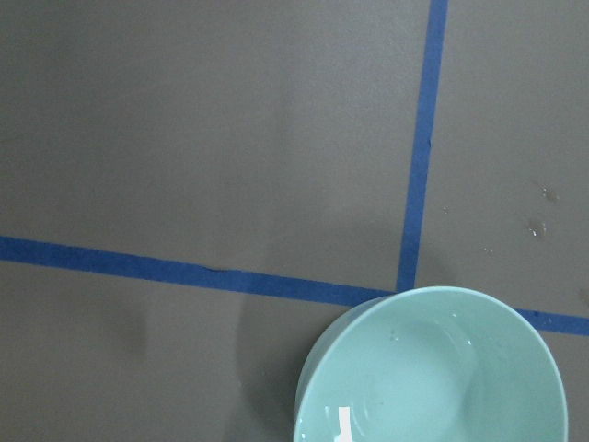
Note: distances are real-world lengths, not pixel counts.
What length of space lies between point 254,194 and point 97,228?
7.0 centimetres

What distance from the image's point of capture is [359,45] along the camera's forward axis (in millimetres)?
210

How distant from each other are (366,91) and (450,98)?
46 millimetres

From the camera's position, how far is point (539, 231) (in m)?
0.229

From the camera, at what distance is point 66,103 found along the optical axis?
18.3cm

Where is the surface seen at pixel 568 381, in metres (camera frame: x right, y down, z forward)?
(0.150, 0.087, 0.232)

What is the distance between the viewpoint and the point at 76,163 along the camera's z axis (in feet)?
0.603

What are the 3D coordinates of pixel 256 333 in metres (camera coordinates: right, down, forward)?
(-0.018, 0.052, 0.198)

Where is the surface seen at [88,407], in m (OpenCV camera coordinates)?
(-0.089, 0.079, 0.183)

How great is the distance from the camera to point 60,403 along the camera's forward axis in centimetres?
18.1

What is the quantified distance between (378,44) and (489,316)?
0.138 m

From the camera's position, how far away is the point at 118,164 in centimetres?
18.7

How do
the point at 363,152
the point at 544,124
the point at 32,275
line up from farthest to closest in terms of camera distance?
1. the point at 544,124
2. the point at 363,152
3. the point at 32,275

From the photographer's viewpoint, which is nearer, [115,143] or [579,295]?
[115,143]

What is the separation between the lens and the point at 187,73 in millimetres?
194

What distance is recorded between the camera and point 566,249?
0.764 feet

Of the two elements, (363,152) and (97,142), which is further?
(363,152)

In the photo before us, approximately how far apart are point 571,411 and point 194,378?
20.4 centimetres

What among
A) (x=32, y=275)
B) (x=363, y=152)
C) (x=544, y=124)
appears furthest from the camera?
(x=544, y=124)

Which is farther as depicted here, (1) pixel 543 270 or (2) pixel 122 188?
(1) pixel 543 270

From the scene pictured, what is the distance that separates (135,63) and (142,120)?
2.5 cm

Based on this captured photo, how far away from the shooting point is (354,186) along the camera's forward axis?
209 millimetres

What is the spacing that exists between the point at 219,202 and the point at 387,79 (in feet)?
0.339
